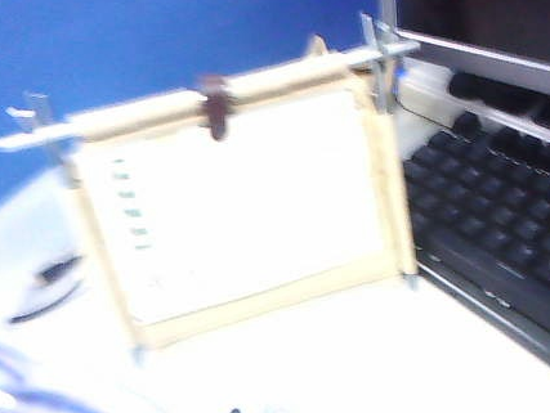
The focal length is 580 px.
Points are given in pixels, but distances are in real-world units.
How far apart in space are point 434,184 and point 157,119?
19.7 cm

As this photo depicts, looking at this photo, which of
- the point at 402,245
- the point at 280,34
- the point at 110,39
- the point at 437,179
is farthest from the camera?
the point at 280,34

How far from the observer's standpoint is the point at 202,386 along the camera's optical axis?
1.212ft

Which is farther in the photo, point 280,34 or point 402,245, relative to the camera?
point 280,34

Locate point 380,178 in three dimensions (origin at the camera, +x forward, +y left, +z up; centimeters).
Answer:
(36.6, -6.7, 1.8)

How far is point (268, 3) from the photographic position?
578 mm

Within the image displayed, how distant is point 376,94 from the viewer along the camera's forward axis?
35.6 cm

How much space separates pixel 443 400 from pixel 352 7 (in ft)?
1.471

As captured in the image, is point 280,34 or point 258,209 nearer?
point 258,209

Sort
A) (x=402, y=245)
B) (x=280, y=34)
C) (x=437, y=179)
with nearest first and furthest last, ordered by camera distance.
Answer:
(x=402, y=245) → (x=437, y=179) → (x=280, y=34)

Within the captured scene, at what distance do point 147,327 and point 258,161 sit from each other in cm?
12.7

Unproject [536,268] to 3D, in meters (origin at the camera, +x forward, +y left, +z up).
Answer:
(0.337, -0.153, -0.036)

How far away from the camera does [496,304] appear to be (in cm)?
34.4

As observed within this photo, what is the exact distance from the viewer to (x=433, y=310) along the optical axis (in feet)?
1.235

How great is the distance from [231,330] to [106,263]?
94 millimetres

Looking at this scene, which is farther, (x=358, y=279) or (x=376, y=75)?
(x=358, y=279)

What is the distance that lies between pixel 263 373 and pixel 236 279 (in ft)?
0.197

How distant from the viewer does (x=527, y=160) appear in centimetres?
40.5

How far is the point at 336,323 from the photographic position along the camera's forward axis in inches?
15.13

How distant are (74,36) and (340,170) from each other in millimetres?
280

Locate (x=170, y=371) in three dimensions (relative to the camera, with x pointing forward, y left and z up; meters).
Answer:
(0.384, 0.066, -0.105)

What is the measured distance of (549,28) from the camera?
29.2 cm

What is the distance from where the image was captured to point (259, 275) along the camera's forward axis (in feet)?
1.231
